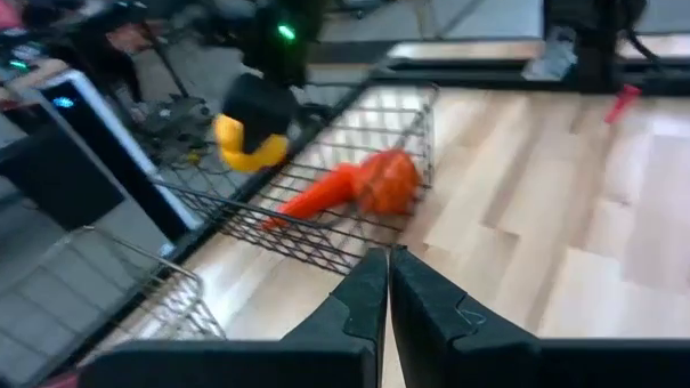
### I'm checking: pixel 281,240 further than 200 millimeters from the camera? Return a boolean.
true

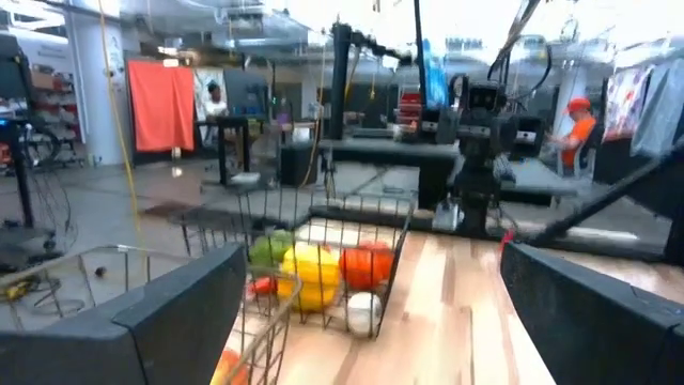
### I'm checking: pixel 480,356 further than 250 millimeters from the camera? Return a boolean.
true

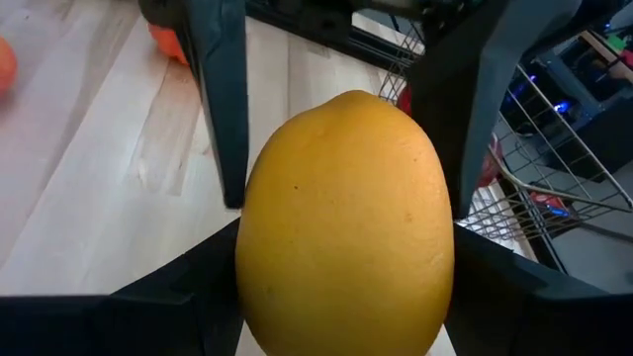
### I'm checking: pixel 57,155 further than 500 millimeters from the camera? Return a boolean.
false

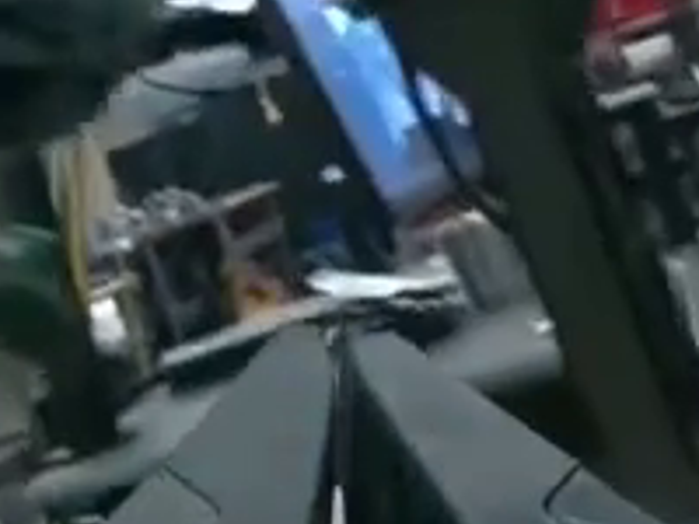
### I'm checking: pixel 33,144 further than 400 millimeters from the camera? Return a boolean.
false

